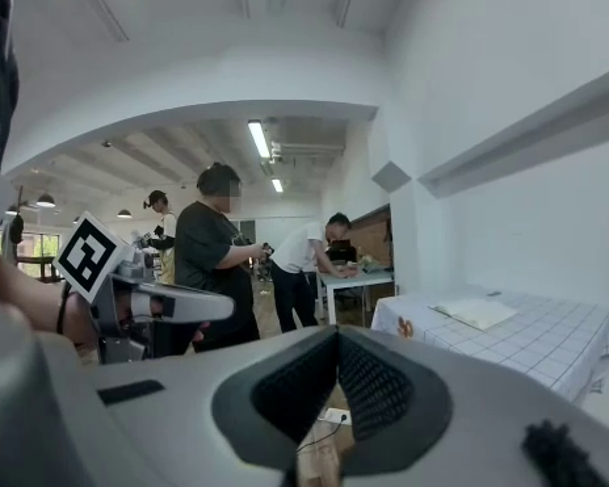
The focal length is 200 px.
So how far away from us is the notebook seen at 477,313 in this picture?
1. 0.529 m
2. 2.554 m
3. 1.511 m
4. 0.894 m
1. 0.529 m
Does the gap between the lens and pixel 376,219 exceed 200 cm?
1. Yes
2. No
1. Yes
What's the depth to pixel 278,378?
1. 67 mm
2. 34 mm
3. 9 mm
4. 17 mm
1. 67 mm
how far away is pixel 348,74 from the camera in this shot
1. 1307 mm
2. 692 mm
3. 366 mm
1. 1307 mm
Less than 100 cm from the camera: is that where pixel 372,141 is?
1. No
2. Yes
1. No
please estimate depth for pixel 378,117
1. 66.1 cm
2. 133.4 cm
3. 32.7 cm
2. 133.4 cm
